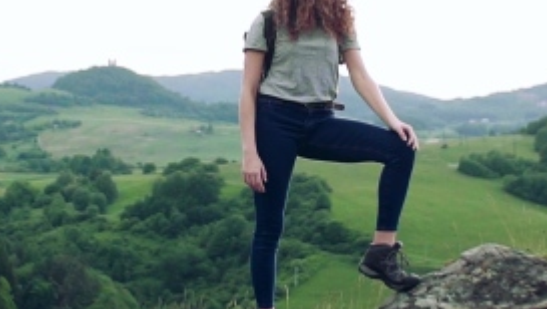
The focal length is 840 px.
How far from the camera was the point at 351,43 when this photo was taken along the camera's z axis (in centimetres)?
606

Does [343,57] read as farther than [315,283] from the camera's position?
No

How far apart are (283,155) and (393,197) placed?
84 cm

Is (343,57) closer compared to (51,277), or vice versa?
(343,57)

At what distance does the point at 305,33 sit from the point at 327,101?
504 millimetres

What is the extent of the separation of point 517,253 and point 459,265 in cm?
45

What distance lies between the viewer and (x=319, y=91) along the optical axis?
583 centimetres

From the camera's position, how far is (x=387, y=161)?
5.82 m

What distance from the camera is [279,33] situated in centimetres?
585

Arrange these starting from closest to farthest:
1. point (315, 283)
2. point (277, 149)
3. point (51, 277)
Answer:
point (277, 149) < point (315, 283) < point (51, 277)

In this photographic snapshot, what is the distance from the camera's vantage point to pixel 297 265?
215ft

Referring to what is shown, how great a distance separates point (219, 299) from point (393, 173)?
65889 millimetres

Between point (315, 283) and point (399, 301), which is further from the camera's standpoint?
point (315, 283)

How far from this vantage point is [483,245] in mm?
6283

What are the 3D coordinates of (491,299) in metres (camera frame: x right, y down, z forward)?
(1.47, 0.97, 5.80)

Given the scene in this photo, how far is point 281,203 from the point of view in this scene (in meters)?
5.90

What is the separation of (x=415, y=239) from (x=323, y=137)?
64347mm

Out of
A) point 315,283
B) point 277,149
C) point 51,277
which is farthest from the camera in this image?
point 51,277

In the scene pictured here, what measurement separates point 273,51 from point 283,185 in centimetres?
94

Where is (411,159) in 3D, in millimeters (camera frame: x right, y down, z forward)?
(947, 31, 5816)

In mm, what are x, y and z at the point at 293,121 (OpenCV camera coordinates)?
(137, -230, 5801)

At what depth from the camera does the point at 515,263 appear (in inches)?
242

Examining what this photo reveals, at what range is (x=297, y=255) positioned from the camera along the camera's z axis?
7764 centimetres
